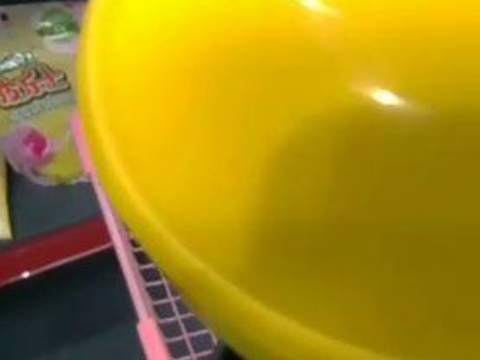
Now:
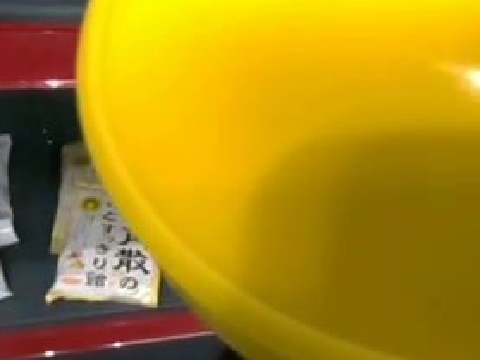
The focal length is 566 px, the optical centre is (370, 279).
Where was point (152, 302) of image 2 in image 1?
[4, 235]
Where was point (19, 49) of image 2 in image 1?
out of view
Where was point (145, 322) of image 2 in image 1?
[2, 258]
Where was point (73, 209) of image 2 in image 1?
out of view
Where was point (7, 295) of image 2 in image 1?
out of view
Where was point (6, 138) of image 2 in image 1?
out of view
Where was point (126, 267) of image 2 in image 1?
out of view
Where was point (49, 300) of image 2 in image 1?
out of view
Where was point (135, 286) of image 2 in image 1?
out of view
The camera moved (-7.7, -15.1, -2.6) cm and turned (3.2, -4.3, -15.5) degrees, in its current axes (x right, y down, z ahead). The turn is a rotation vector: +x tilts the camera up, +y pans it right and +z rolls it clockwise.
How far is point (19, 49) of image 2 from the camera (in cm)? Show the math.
Match in image 1: out of view, so can't triangulate
Depth by eye ≈ 36.7 cm
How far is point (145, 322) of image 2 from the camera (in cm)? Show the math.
Match in image 1: (2, 258)
Lens distortion: small
Corrected for the turn = (2, 258) rotated by (-3.2, 4.3, 15.5) degrees = (75, 202)
Shift in y = 202 − 322 = -120 px
Pixels from centre = 202 − 279 = -77 px
Depth = (focal length × move down − pixels from centre × move ahead) / shift = (566 × (-15.1) − (-77) × (-2.6)) / (-120) = (-8546.6 − 200.2) / (-120) = -8746.8 / (-120) = 72.9 cm
